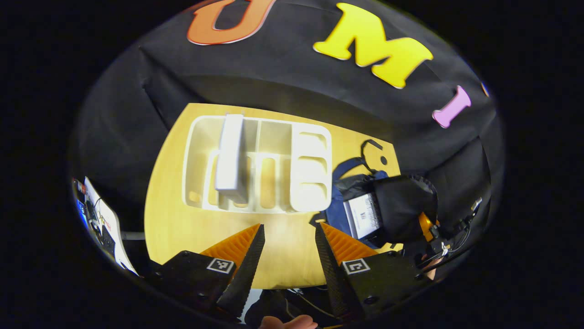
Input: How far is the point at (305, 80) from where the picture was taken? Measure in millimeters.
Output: 379
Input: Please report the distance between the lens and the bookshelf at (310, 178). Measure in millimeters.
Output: 318
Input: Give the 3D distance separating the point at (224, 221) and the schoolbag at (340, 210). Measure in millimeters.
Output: 358
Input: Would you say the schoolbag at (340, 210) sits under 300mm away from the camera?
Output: No.
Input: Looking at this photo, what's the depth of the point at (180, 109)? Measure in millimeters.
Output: 509
